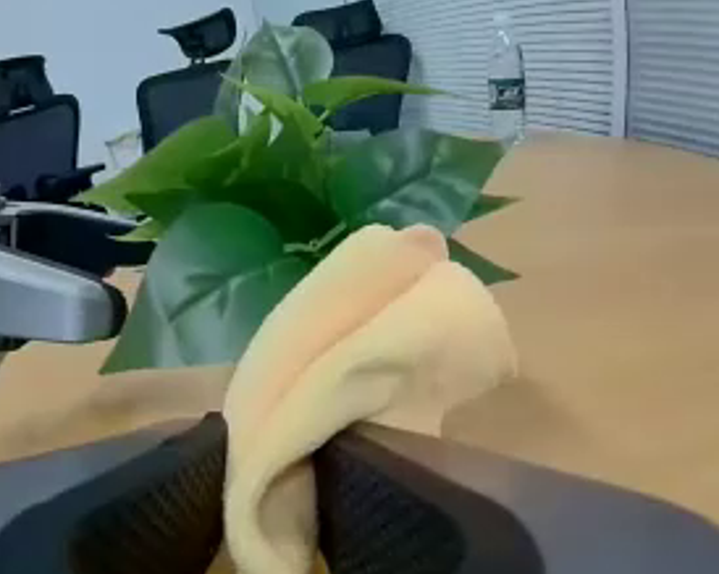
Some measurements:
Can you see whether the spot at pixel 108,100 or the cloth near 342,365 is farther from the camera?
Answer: Between the spot at pixel 108,100 and the cloth near 342,365, the object deeper in the scene is the spot at pixel 108,100.
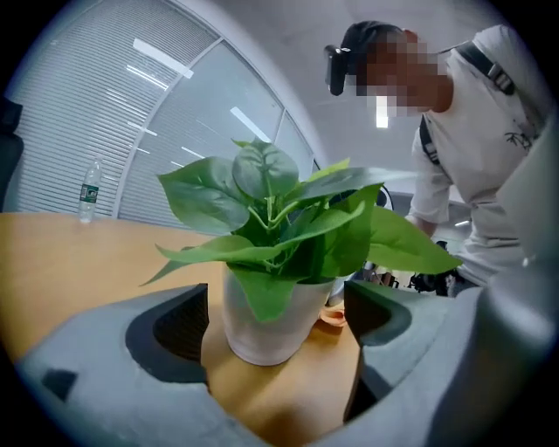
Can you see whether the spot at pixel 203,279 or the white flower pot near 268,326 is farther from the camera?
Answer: Between the spot at pixel 203,279 and the white flower pot near 268,326, the object deeper in the scene is the spot at pixel 203,279.
